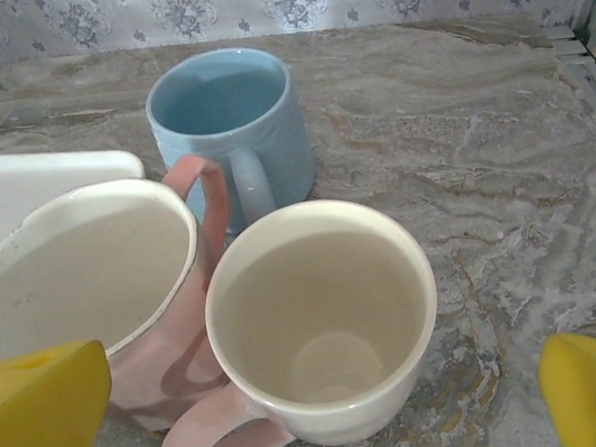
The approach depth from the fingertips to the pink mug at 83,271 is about 9.1 cm.
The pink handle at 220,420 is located 7.0 cm from the end effector's fingertips.
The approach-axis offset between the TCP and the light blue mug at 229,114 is 24.5 cm.
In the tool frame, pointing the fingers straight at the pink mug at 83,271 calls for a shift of 10.6 cm to the left and 4.2 cm down.
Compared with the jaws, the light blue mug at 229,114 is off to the left.
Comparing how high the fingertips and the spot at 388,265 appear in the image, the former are lower.
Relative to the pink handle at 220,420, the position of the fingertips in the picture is higher.
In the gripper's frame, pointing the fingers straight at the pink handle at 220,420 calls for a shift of 3.3 cm to the left and 5.6 cm down.
